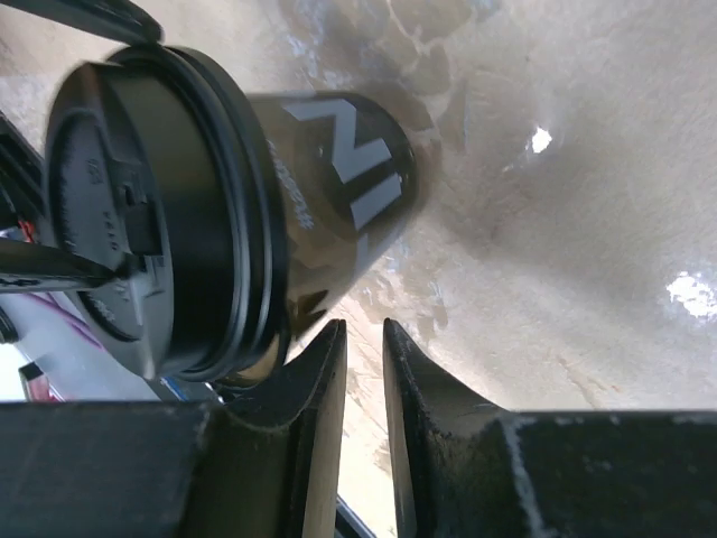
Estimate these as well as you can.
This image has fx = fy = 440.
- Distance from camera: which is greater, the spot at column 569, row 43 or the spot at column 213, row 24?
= spot at column 213, row 24
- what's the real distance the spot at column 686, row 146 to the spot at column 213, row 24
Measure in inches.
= 7.6
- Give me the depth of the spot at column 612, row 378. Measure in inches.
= 6.4
